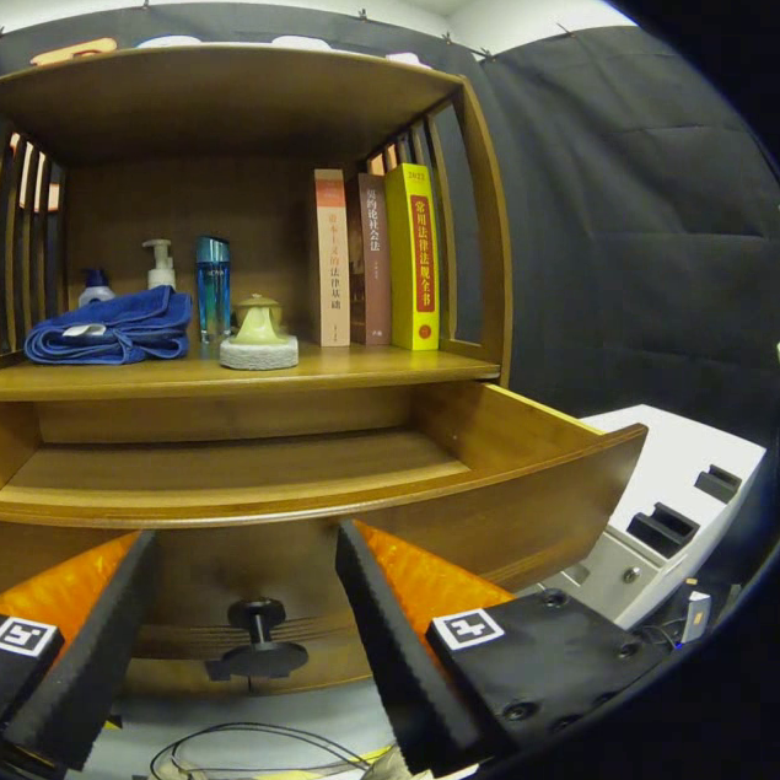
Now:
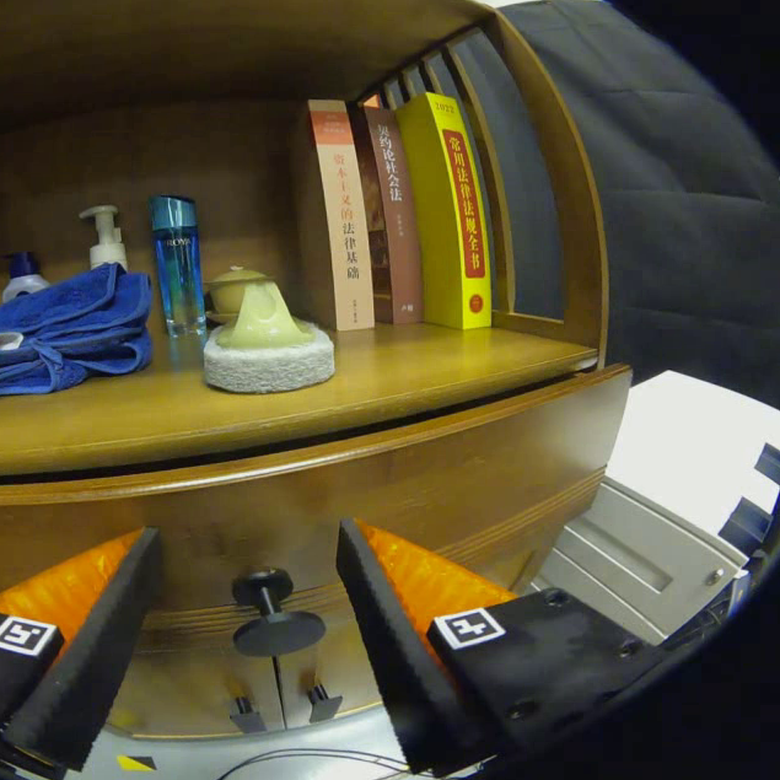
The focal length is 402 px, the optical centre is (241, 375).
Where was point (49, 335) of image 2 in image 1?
[124, 329]
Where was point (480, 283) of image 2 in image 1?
[430, 316]
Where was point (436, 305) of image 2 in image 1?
[397, 331]
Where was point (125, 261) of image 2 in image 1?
[175, 283]
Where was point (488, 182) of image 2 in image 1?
[442, 237]
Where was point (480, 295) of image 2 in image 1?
[429, 325]
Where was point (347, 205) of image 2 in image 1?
[335, 254]
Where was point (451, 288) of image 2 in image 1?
[406, 319]
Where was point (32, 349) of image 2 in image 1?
[113, 336]
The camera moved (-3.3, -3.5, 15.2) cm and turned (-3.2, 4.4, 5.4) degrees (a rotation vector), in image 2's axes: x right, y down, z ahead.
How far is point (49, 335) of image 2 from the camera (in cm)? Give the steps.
In image 1: (124, 329)
Lens distortion: too large to triangulate
Depth by eye ≈ 25.3 cm
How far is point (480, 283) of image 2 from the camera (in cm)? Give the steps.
In image 1: (430, 316)
Lens distortion: too large to triangulate
Depth by eye ≈ 31.4 cm
